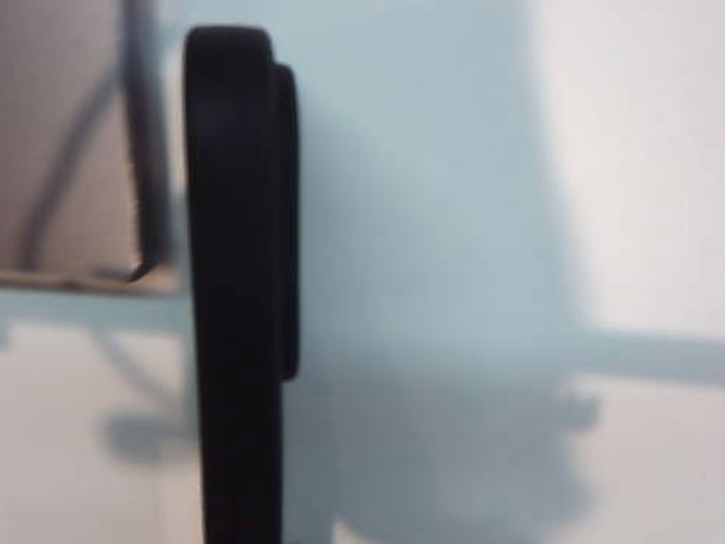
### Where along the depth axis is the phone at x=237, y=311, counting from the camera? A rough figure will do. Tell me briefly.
8cm.

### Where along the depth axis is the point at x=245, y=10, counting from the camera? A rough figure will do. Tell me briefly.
15cm.

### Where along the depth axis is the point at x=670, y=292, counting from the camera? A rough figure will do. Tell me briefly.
15cm.

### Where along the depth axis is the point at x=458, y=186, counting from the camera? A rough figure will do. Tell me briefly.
15cm.

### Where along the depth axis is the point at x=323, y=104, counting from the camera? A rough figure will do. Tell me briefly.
15cm.

